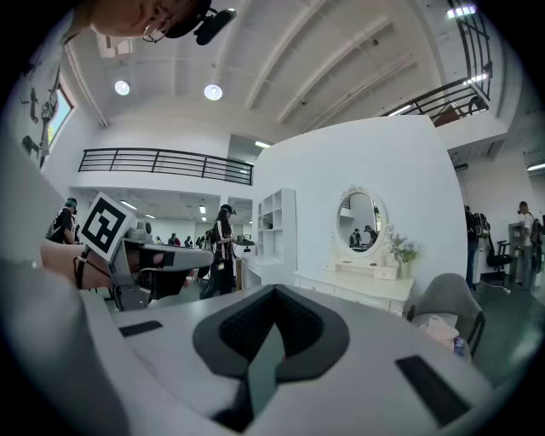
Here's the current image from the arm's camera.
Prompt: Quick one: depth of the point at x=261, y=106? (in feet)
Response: approximately 12.9 feet

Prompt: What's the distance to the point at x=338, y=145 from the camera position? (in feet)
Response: approximately 4.4 feet

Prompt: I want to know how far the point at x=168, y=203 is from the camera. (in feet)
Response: approximately 12.6 feet

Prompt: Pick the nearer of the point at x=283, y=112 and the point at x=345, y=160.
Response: the point at x=345, y=160

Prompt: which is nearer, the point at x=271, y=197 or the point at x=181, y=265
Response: the point at x=181, y=265

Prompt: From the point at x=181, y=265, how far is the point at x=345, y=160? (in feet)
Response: approximately 5.3 feet

